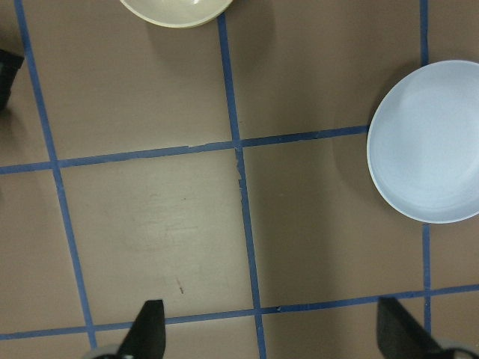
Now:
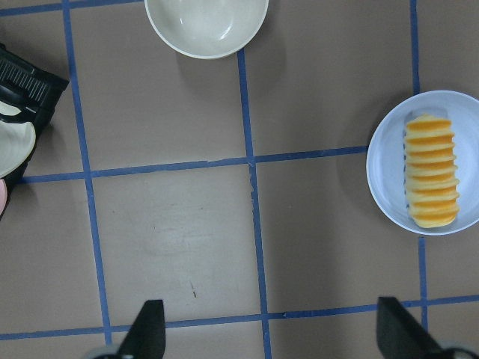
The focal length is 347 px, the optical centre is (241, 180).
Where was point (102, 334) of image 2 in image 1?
[85, 334]
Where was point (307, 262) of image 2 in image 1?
[301, 254]
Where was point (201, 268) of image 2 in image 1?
[187, 262]
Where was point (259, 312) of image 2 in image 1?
[251, 307]
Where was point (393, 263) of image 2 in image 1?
[394, 252]
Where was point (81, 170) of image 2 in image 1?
[47, 159]
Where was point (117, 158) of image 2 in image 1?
[86, 146]
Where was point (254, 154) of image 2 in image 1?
[241, 137]
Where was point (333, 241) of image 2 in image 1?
[330, 230]
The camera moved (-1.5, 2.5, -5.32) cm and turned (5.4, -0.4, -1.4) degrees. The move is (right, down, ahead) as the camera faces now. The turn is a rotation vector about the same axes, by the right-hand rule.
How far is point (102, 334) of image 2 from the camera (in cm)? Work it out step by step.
Same point in image 1: (85, 334)
Lens distortion: small
With the camera's turn undone = (85, 334) rotated by (-5.4, 0.4, 1.4) degrees = (76, 370)
Parallax in y = 370 - 334 = 36 px
Pixels from centre = 370 - 180 = 190 px
Depth = (focal length * move down - pixels from centre * move ahead) / parallax = (347 * 2.5 - 190 * (-5.32)) / 36 = (867.5 - (-1010.8)) / 36 = 1878.3 / 36 = 52.2 cm
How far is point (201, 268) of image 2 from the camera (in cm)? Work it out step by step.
Same point in image 1: (187, 262)
Lens distortion: small
With the camera's turn undone = (187, 262) rotated by (-5.4, 0.4, 1.4) degrees = (186, 296)
Parallax in y = 296 - 268 = 28 px
Pixels from centre = 296 - 180 = 116 px
Depth = (focal length * move down - pixels from centre * move ahead) / parallax = (347 * 2.5 - 116 * (-5.32)) / 28 = (867.5 - (-617.12)) / 28 = 1484.62 / 28 = 53.0 cm
